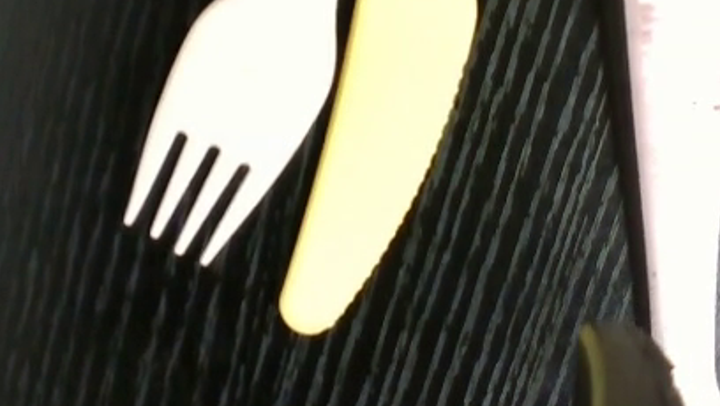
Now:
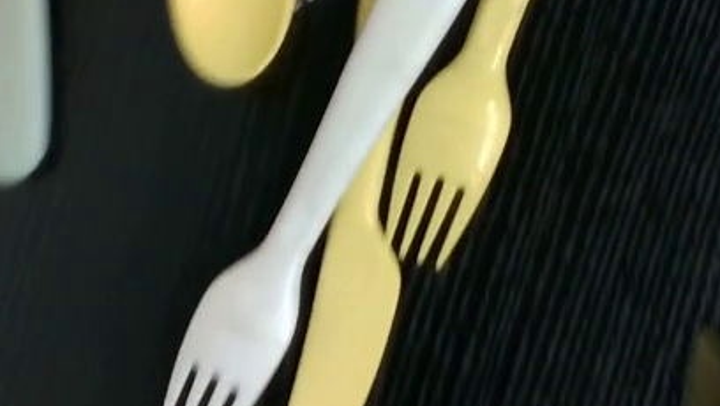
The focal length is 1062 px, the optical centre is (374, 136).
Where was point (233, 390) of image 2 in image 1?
[240, 172]
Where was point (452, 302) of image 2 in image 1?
[549, 35]
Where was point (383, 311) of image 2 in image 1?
[454, 51]
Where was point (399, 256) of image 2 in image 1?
out of view
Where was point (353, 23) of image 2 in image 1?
out of view
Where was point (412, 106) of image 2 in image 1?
out of view
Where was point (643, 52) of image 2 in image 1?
out of view
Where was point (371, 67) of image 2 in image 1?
out of view
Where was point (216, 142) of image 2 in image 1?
out of view
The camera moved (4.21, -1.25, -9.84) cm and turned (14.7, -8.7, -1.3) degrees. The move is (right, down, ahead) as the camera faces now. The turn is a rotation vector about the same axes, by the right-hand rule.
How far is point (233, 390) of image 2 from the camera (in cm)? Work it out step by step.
In image 1: (240, 172)
Lens distortion: small
With the camera's turn undone = (240, 172) rotated by (-14.7, 8.7, 1.3) degrees = (397, 451)
Parallax in x = 397 - 233 = 164 px
Pixels from centre = 397 - 374 = 23 px
Depth = (focal length * move right - pixels from centre * move ahead) / parallax = (1062 * 4.21 - 23 * (-9.84)) / 164 = (4471.02 - (-226.32)) / 164 = 4697.34 / 164 = 28.6 cm
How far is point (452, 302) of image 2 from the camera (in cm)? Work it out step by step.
In image 1: (549, 35)
Lens distortion: small
With the camera's turn undone = (549, 35) rotated by (-14.7, 8.7, 1.3) degrees = (723, 317)
Parallax in x = 723 - 452 = 271 px
Pixels from centre = 723 - 374 = 349 px
Depth = (focal length * move right - pixels from centre * move ahead) / parallax = (1062 * 4.21 - 349 * (-9.84)) / 271 = (4471.02 - (-3434.16)) / 271 = 7905.18 / 271 = 29.2 cm
